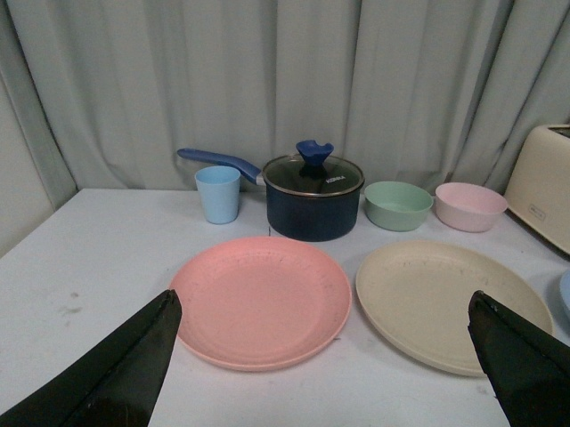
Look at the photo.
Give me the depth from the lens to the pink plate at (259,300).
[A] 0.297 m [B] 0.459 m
B
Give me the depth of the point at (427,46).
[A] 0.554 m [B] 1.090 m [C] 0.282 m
A
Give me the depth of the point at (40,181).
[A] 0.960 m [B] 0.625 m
B
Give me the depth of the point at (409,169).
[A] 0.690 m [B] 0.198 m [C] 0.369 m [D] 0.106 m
A
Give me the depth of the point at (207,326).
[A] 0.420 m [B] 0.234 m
A
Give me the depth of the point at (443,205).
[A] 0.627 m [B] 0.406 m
A
